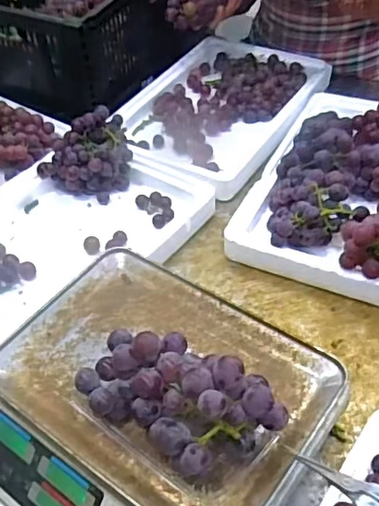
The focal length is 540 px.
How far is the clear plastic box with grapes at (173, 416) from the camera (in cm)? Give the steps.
Opposite edges: (107, 337), (261, 448)
Actual span ≈ 17.4 cm
Apparent span = √((261 − 107)² + (448 − 337)²) = 190 px
Distance = focal length × actual span ÷ apparent span = 540 × 17.4 ÷ 190 = 49.5 cm
